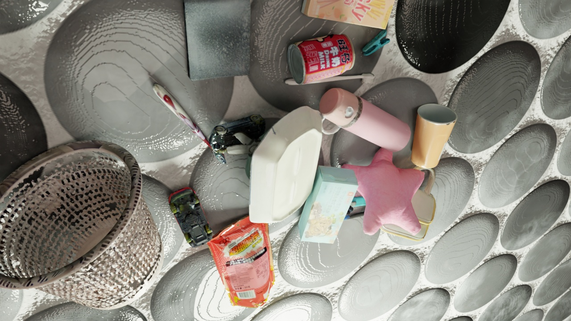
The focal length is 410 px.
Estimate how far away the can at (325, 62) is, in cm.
66.7
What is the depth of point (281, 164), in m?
0.708
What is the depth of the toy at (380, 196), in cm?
85.0
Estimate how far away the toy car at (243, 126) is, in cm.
69.2
